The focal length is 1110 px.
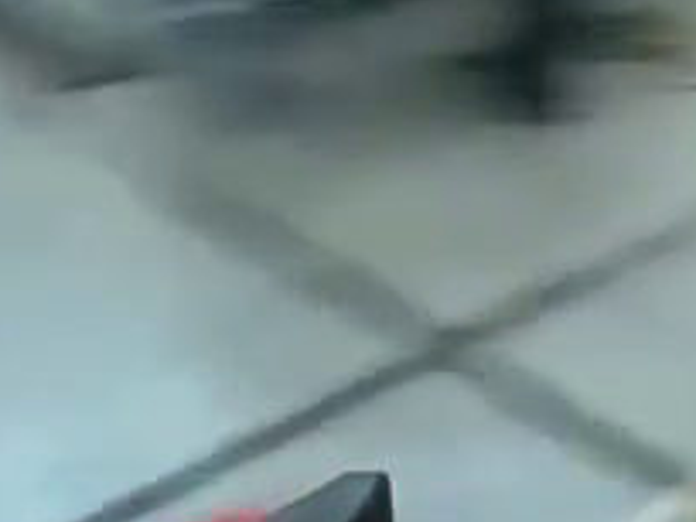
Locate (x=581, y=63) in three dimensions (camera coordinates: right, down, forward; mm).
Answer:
(827, -700, 3887)

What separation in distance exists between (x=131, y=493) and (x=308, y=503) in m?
2.280

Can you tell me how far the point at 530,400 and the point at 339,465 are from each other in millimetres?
437

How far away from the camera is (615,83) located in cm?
397.4

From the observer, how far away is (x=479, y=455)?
7.359 feet

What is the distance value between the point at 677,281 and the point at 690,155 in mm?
789

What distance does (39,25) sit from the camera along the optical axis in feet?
16.127

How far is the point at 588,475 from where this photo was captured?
6.981 feet

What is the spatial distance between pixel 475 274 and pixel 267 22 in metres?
1.600

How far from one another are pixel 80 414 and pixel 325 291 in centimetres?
67.2

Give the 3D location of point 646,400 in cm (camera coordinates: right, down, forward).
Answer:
(64.1, 30.0, 231.1)

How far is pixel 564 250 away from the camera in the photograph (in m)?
2.937

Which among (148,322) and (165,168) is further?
(165,168)

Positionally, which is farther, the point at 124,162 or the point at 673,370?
the point at 124,162

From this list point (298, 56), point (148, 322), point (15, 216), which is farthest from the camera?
point (298, 56)

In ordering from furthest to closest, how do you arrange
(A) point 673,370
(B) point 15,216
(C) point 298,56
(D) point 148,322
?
(C) point 298,56 → (B) point 15,216 → (D) point 148,322 → (A) point 673,370

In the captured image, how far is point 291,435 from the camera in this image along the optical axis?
2407 mm

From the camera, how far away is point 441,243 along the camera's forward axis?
10.039 ft

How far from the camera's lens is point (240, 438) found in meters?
2.408

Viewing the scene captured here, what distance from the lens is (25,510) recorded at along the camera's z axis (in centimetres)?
230.1

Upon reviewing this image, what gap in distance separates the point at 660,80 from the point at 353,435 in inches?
86.35

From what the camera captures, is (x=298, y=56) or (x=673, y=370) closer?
(x=673, y=370)

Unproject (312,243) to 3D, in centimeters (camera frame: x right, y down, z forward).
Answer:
(-8.3, -4.3, 315.5)
